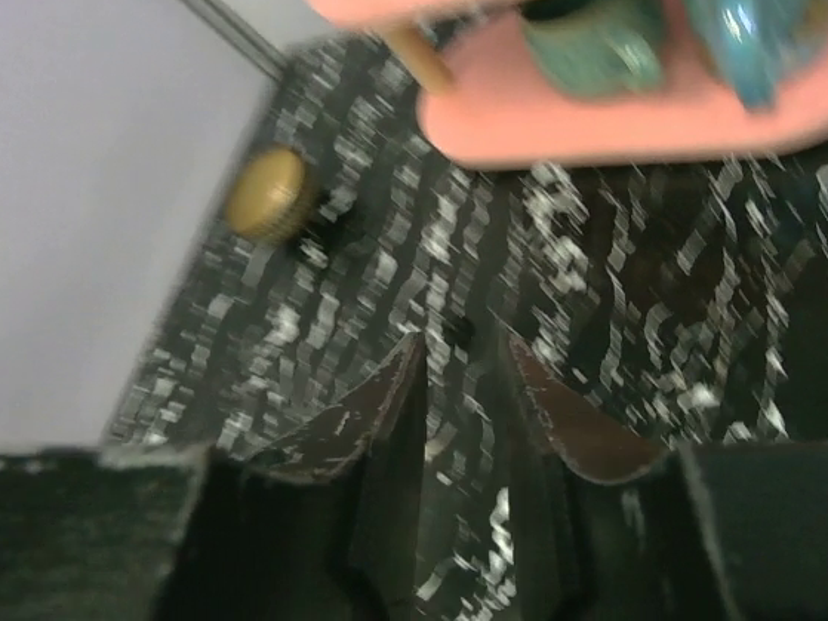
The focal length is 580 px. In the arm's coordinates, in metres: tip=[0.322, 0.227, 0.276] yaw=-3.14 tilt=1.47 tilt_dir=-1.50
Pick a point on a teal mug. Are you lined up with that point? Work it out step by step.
Teal mug: pixel (596, 36)
Going straight down, the gripper lands at: (698, 511)
Error right in the picture ≈ 0.020 m (as if seen from straight overhead; perspective puts the point's pixel left of the landing spot)
Error up in the picture ≈ 0.284 m
Picture right, in the arm's axes = (cos(yaw), sin(yaw)) = (cos(-3.14), sin(-3.14)) = (-1.000, -0.002)
Picture up, in the arm's axes = (-sin(yaw), cos(yaw)) = (0.002, -1.000)
Move = error right · picture right + error up · picture up = 0.020 · (-1.000, -0.002) + 0.284 · (0.002, -1.000) = (-0.019, -0.284) m
Goal = tip + move = (0.322, 0.227) + (-0.019, -0.284) = (0.303, -0.057) m
Length of the move = √((-0.019)² + (-0.284)²) = 0.285 m
Lined up (within 0.02 m)? 0.285 ≥ 0.02, so no
